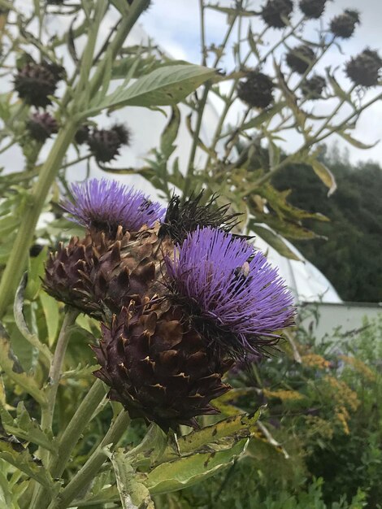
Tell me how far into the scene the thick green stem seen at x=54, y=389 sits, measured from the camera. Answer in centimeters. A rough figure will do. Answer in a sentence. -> Seen from the camera, the thick green stem seen at x=54, y=389 lies at a depth of 47 centimeters.
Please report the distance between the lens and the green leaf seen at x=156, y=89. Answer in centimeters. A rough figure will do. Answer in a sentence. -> The z-distance from the camera to the green leaf seen at x=156, y=89 is 60 centimeters.
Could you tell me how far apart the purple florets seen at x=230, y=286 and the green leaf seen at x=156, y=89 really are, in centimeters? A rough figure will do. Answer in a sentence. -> Taking depth into account, the purple florets seen at x=230, y=286 and the green leaf seen at x=156, y=89 are 22 centimeters apart.
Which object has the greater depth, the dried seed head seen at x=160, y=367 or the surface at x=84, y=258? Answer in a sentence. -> Between the surface at x=84, y=258 and the dried seed head seen at x=160, y=367, the one that lies farther from the camera is the surface at x=84, y=258.
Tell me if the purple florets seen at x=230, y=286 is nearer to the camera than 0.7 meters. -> yes
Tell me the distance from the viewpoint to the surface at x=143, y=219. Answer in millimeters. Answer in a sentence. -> Measured from the camera, the surface at x=143, y=219 is 530 millimeters away.
